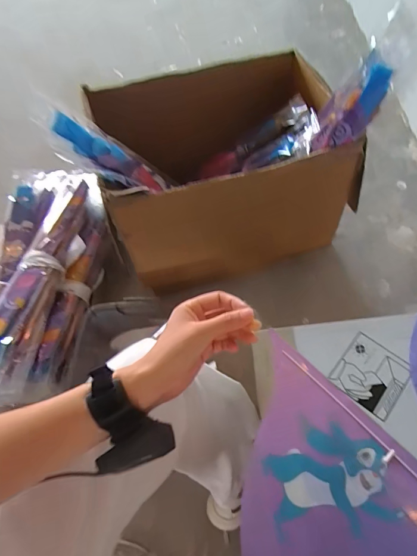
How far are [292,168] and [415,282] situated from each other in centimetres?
64.1

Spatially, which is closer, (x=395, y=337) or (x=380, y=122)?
(x=395, y=337)

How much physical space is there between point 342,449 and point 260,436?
10.7 cm

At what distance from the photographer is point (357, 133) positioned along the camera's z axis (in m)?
0.791

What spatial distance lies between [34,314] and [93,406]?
2.087 ft

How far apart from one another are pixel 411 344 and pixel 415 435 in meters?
0.124

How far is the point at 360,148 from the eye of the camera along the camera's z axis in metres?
0.800

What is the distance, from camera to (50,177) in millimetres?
1199

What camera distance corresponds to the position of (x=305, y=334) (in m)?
0.496

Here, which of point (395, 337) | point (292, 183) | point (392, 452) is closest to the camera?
point (392, 452)

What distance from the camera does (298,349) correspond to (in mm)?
488

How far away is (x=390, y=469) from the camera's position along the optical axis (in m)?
0.395

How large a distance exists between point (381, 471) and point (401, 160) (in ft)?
4.021

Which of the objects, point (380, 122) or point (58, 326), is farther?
point (380, 122)

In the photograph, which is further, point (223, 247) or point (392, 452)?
point (223, 247)

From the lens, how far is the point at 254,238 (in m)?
0.922

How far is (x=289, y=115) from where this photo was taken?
96.9 cm

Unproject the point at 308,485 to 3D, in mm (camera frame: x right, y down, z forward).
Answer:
(123, 254, 397)

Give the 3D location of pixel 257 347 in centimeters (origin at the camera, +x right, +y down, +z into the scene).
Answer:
(7.3, 10.1, 48.8)

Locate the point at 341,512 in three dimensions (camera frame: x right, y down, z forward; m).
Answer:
(0.158, 0.277, 0.378)

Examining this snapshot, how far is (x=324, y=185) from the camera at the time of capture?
0.825 metres

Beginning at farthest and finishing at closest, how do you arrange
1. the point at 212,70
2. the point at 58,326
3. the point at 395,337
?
the point at 212,70 > the point at 58,326 > the point at 395,337

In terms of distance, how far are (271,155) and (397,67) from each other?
340mm
